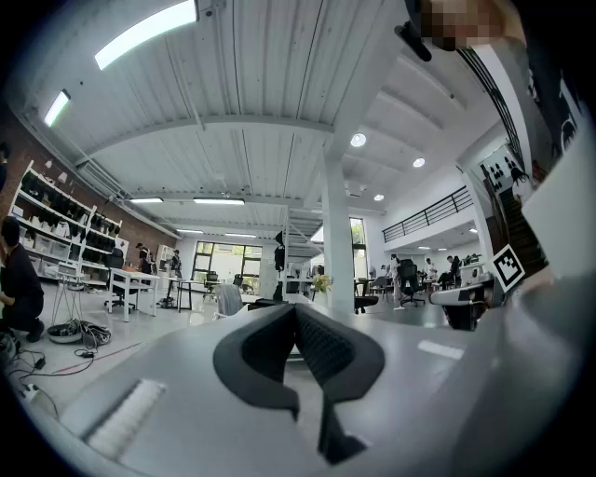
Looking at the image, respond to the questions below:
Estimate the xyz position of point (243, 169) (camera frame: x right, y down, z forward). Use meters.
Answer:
(-1.010, -1.310, 2.508)

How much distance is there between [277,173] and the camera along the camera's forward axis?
2671 millimetres

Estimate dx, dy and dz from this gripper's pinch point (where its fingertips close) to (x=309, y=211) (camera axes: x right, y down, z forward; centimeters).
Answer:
(18.6, -37.6, 175.3)

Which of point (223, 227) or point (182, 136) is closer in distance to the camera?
point (182, 136)

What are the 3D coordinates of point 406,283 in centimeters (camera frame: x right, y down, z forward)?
(276.8, 119.2, 286.2)

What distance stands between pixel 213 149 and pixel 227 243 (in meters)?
3.784

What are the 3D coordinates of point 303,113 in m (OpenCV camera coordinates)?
(0.104, -1.608, 1.492)

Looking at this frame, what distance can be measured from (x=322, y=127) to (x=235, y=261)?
4.919 m

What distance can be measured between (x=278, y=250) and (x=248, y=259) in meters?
4.017

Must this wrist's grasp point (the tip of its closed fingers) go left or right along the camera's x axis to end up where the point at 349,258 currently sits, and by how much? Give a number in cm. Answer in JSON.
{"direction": "right", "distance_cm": 58.2}

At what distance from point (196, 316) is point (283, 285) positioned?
2.754 metres

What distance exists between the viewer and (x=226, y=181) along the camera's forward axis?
281.0 cm

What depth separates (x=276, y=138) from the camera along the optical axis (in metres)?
1.889

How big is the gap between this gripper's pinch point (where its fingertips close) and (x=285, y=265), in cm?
148.9

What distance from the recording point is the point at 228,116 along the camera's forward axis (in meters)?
1.391

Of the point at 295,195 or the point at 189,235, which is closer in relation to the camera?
the point at 295,195

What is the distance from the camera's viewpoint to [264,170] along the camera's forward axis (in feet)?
8.372

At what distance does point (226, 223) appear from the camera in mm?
4969

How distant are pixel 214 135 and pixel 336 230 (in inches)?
90.42

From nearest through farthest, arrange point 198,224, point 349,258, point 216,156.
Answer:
1. point 349,258
2. point 216,156
3. point 198,224

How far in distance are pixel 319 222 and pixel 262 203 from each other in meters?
1.747

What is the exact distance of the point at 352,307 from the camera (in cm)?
129.3

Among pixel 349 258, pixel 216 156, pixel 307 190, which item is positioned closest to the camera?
pixel 349 258

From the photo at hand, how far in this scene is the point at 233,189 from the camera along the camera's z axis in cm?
312.0

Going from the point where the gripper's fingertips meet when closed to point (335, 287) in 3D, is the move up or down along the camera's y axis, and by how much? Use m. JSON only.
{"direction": "down", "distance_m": 0.467}

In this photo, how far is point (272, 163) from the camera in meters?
2.401
